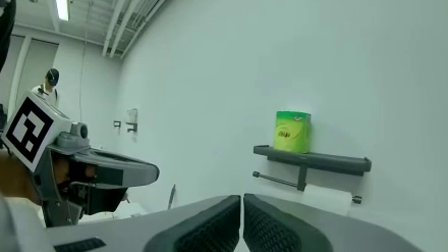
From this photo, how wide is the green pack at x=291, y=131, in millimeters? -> 94 mm
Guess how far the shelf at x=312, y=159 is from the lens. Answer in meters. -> 0.318 m
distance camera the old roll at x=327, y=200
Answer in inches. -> 11.1 in
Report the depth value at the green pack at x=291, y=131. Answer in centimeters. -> 36.2 cm
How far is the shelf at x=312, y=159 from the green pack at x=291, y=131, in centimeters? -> 8.3 cm
